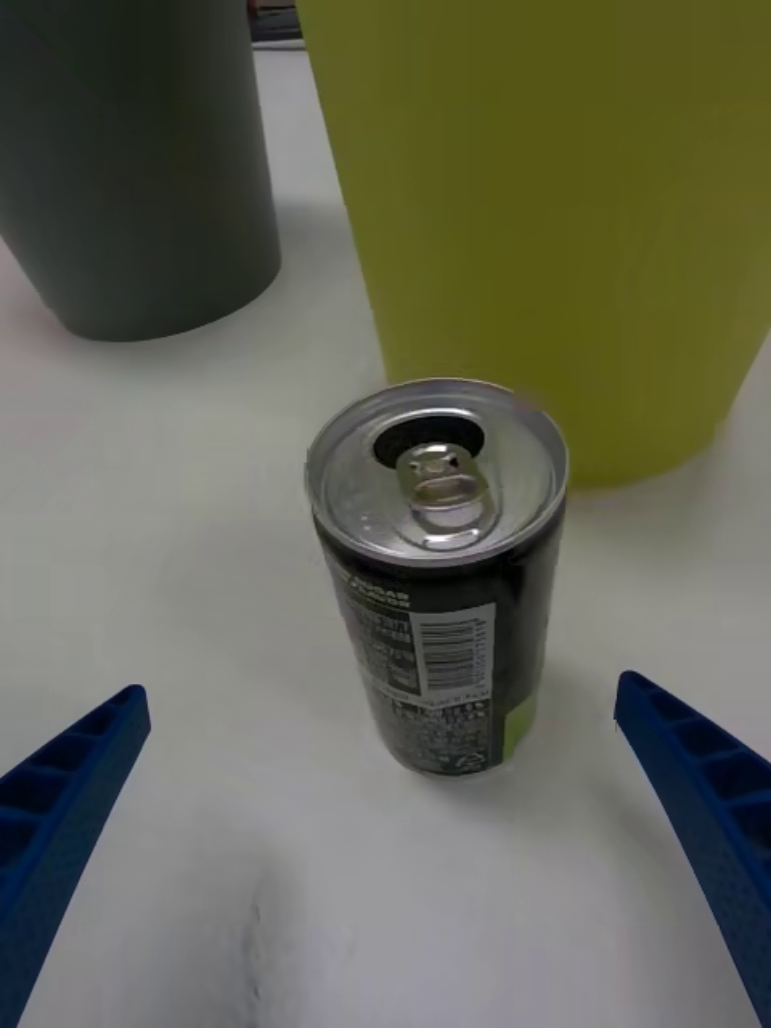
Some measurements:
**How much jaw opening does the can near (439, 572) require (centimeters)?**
Just about 4.5 cm.

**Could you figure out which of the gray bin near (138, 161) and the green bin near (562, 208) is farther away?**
The farther one is the gray bin.

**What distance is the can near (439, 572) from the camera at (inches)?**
4.3 in.

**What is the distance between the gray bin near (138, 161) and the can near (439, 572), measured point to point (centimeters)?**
Approximately 29.7 cm.

